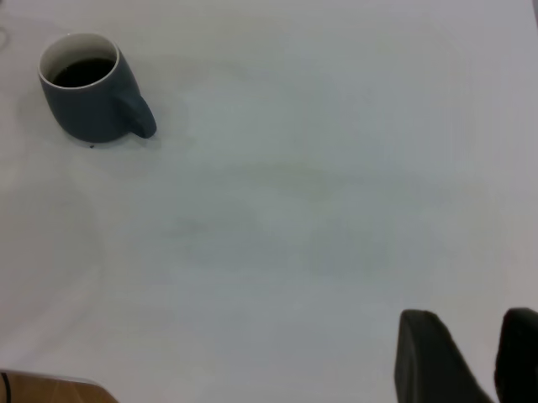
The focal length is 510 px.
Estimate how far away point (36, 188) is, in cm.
54.6
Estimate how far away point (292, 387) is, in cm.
45.0
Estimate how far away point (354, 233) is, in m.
0.53
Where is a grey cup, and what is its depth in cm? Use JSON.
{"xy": [93, 96], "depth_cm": 52.1}
